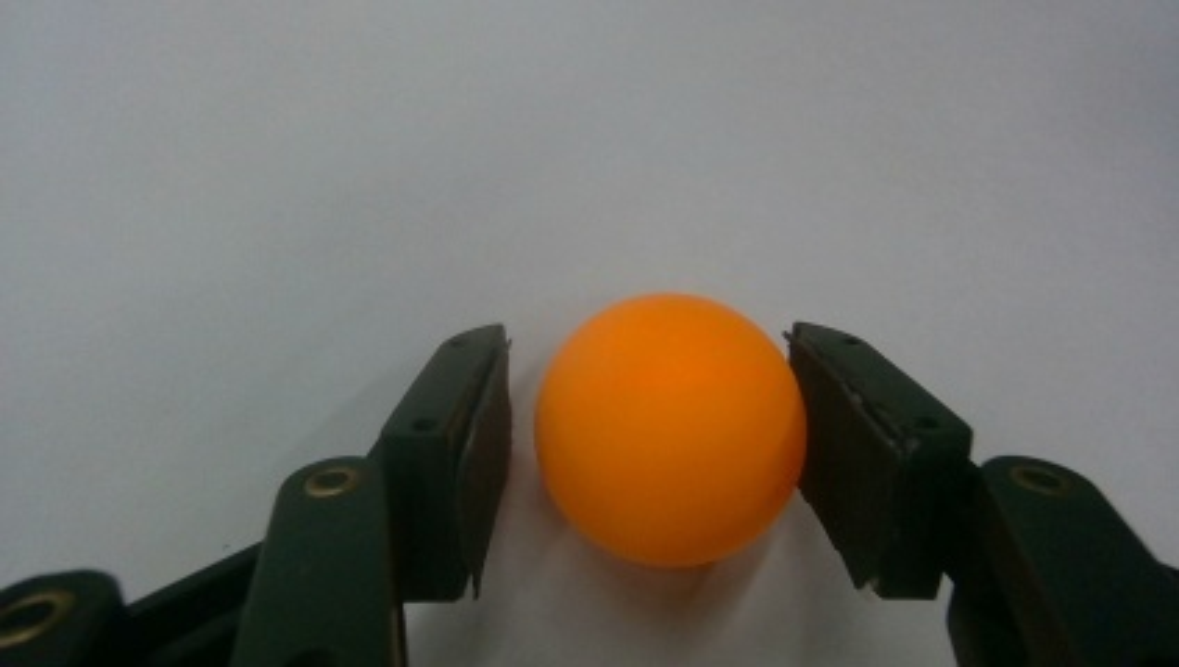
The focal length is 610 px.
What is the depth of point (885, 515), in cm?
6.8
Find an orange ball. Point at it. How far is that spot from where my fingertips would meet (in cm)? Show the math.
Where the fingertips would meet: at (641, 373), depth ≈ 11.4 cm
Orange ball: at (668, 404), depth ≈ 6.6 cm
Ahead = object depth − fingertip depth = 6.6 − 11.4 = -4.8 cm
Right of the fingertips ≈ -0.1 cm
Down from the fingertips ≈ 0.0 cm
Straight-line distance = √(ahead² + right² + down²) = √((-4.8)² + (-0.1)² + 0.0²) = 4.8 cm
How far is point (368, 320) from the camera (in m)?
0.121
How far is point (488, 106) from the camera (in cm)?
15.7
